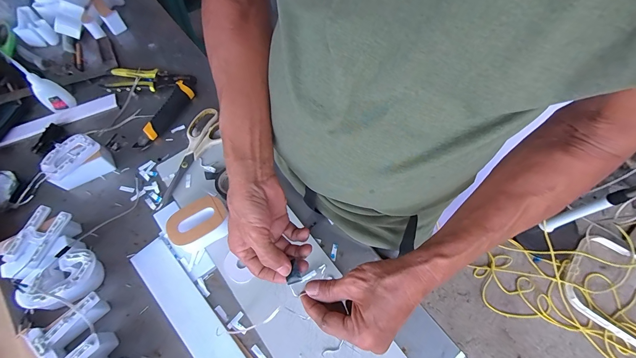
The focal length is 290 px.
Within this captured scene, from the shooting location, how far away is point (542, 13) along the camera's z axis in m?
0.155

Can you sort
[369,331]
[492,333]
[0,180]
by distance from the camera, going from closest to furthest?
[369,331] → [0,180] → [492,333]

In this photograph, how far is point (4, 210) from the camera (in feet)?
1.523

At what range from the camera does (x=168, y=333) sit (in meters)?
0.401

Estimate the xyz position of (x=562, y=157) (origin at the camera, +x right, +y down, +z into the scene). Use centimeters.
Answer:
(23.4, -2.1, 28.0)

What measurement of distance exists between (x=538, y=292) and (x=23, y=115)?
5.258 ft

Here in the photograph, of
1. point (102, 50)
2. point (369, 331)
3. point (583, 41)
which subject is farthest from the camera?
point (102, 50)

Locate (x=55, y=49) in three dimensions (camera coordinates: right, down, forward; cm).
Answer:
(-57.6, -28.4, 64.1)

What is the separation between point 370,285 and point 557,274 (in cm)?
125.9

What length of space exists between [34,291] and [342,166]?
429mm

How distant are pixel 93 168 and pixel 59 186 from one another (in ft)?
0.172

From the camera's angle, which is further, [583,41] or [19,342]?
[19,342]

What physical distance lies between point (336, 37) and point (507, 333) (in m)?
1.279

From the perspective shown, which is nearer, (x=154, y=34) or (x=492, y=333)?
(x=154, y=34)

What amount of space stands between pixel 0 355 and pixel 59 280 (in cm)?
9.9

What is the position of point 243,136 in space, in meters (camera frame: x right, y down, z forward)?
(-0.085, -0.049, 0.334)

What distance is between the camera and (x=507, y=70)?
0.188m

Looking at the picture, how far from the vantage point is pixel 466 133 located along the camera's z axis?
10.16 inches

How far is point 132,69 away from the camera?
0.588 metres

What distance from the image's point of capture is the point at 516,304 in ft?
3.640

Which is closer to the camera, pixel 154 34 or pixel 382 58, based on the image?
pixel 382 58

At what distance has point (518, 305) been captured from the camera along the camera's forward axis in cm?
110.9

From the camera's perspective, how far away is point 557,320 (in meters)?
1.089
